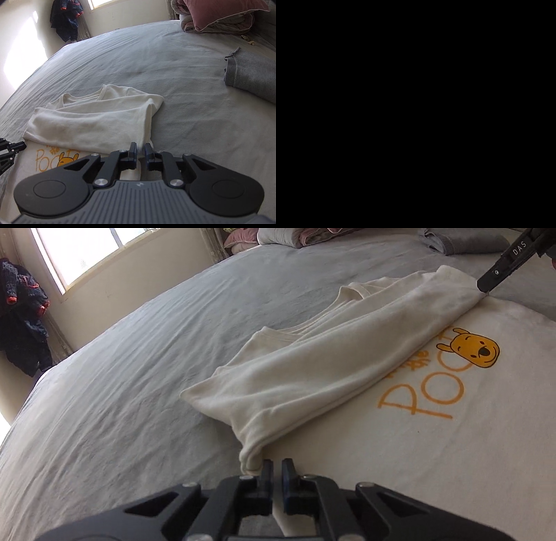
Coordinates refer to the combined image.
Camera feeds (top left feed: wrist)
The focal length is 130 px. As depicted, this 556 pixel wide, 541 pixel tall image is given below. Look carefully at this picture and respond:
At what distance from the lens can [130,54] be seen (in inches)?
17.97

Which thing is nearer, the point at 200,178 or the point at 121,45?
the point at 200,178

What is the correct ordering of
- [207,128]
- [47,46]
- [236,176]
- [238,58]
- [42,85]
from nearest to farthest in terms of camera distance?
1. [236,176]
2. [207,128]
3. [238,58]
4. [42,85]
5. [47,46]

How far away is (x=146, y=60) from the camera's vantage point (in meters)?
0.381

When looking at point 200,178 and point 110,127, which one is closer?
point 200,178

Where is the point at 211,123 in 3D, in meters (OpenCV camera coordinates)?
(0.113, 0.015, 0.179)

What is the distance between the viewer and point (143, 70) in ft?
1.115

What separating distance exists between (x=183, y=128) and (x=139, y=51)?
15.19 inches

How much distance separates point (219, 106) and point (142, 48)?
1.327ft

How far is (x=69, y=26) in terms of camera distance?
1.617 meters

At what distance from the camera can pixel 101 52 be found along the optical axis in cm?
59.9

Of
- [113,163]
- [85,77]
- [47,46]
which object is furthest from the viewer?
[47,46]

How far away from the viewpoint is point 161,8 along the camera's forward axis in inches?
62.23

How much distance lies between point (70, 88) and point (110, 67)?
0.159 metres

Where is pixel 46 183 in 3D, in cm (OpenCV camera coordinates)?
(-4.8, 3.5, 4.6)

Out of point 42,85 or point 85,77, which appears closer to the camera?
point 85,77

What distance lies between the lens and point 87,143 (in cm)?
18.3

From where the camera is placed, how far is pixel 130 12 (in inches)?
68.40

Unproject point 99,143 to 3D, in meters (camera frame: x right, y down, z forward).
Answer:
(-0.055, 0.041, 0.169)

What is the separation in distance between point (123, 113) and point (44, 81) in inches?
25.86

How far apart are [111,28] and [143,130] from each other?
2.533m

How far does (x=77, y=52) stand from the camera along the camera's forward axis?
822mm

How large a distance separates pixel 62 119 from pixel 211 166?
27.1cm
